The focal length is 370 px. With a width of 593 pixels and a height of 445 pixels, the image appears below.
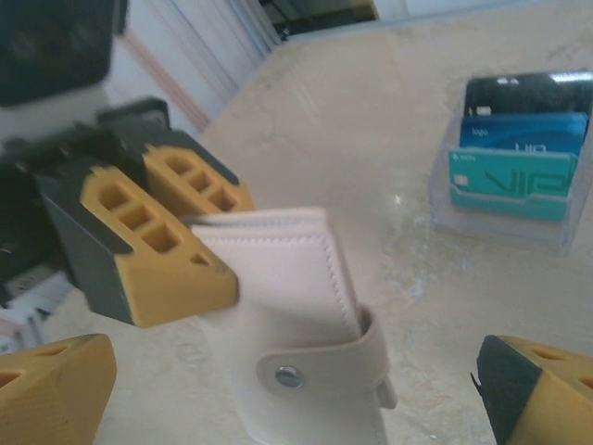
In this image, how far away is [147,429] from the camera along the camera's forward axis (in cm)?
37.1

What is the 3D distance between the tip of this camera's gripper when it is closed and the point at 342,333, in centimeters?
2.4

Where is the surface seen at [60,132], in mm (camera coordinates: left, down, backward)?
(92, -35, -143)

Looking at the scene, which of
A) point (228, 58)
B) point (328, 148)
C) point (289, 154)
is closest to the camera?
point (328, 148)

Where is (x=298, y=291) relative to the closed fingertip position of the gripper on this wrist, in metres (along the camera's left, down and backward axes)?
(-0.001, -0.012, -0.019)

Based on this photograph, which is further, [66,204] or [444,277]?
[444,277]

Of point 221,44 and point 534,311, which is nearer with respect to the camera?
point 534,311

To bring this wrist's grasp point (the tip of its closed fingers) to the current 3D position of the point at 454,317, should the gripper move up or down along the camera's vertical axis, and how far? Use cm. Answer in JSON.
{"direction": "down", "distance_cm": 4.2}

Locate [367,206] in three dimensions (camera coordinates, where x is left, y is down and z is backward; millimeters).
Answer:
(-79, -15, -396)

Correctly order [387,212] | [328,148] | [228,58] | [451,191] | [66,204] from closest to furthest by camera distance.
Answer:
[66,204] → [451,191] → [387,212] → [328,148] → [228,58]

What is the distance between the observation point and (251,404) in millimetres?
152

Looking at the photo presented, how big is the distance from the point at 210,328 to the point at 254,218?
0.184 feet

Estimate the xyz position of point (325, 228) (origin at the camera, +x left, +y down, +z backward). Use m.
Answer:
(-0.009, 0.002, -0.100)

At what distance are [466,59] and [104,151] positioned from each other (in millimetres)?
457

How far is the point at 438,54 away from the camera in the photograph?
1.603 feet

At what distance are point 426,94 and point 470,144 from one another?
0.550 ft

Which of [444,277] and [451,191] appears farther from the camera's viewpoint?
[451,191]

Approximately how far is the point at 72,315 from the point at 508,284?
60.5 centimetres

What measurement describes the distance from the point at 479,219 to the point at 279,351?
26.1 cm

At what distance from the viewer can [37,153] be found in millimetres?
129

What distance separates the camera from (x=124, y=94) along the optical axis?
26.50 inches

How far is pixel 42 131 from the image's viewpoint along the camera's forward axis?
0.14 meters

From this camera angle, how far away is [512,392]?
0.08 m

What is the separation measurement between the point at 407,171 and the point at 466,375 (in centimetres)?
21.3

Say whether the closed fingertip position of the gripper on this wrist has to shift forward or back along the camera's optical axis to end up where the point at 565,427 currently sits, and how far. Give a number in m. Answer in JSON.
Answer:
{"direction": "back", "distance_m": 0.028}

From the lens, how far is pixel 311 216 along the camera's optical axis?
0.342ft

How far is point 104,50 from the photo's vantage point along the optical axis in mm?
127
